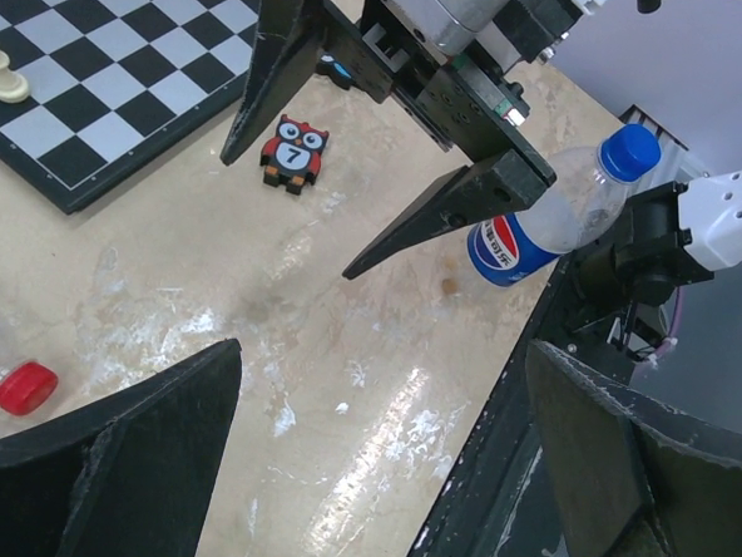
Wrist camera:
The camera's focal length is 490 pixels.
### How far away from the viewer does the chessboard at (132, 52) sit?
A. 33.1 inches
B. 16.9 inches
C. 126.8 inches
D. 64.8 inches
B.

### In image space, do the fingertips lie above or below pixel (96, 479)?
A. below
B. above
B.

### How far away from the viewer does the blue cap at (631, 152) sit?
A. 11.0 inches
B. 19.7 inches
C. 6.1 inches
A.

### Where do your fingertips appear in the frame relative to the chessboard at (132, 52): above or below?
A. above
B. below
B.

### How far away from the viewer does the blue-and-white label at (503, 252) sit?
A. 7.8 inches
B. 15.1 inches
B.

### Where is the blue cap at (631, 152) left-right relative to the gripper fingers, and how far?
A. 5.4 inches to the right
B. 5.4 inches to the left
A.

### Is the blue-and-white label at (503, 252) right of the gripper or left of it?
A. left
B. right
B.

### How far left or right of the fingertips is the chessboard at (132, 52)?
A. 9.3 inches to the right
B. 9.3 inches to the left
B.

